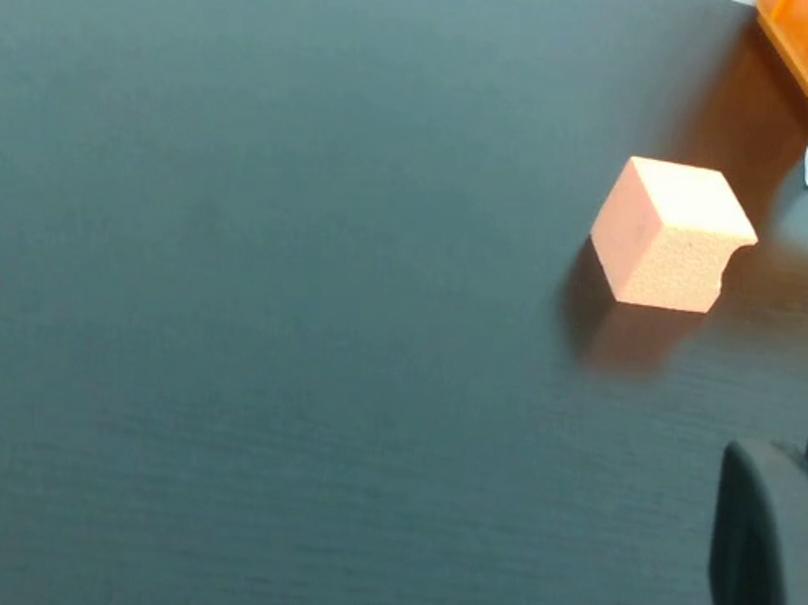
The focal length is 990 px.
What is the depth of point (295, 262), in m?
0.320
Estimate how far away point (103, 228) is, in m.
0.307
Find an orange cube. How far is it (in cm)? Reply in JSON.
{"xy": [668, 229], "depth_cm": 33.3}
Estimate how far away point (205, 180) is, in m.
0.338
